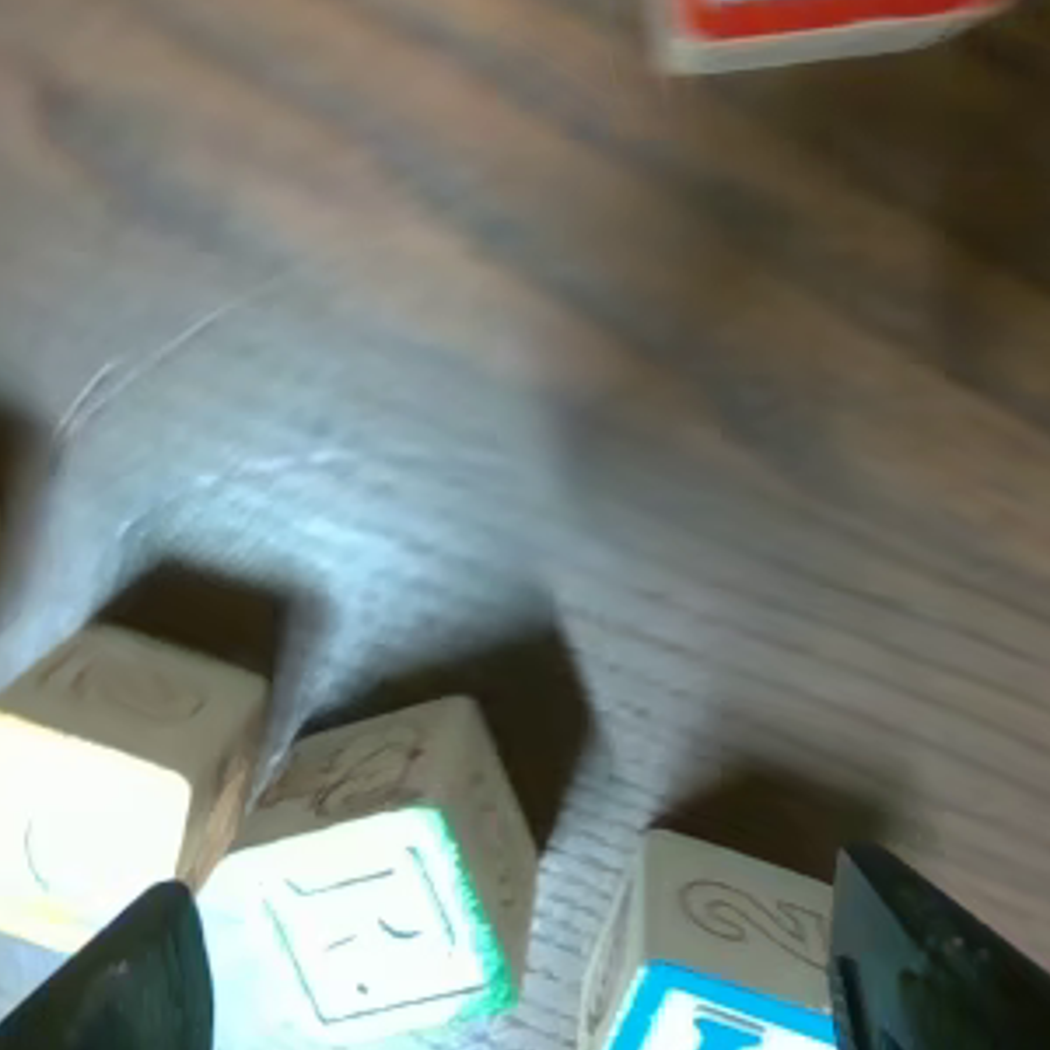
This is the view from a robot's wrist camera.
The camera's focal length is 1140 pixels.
[request] Verify: width of the fish-picture cube @ (383, 859) > 20 mm? Reply YES or NO.
[reply] YES.
[request] Checking: how far is the fish-picture cube @ (383, 859) from my camera right now?
[reply] 135 mm.
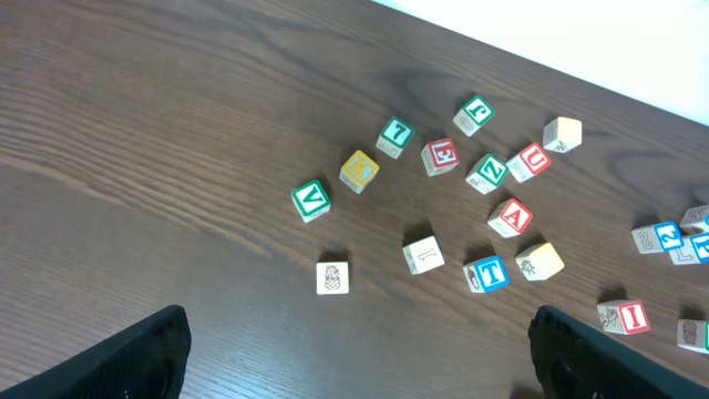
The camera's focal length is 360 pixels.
[request] Checking: how far is the fish-picture cube @ (397, 133) from my camera right now?
[reply] 394 mm.
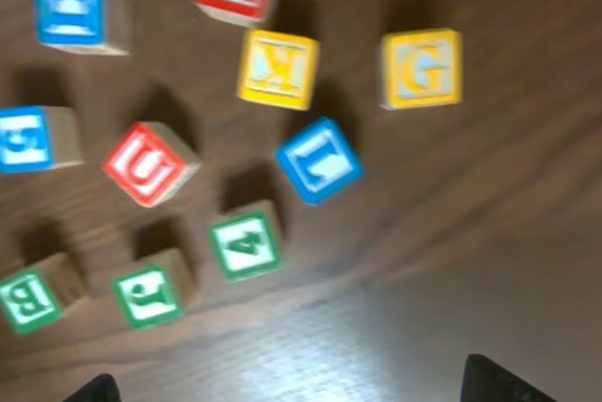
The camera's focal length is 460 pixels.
[request] Checking: how far is the yellow cube @ (280, 54) from my camera right now?
[reply] 202 mm.
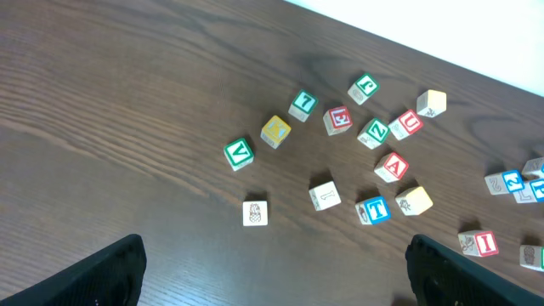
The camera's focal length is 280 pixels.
[request] Checking: how far is the fish-picture cube @ (239, 153) from my camera right now?
[reply] 365 mm.
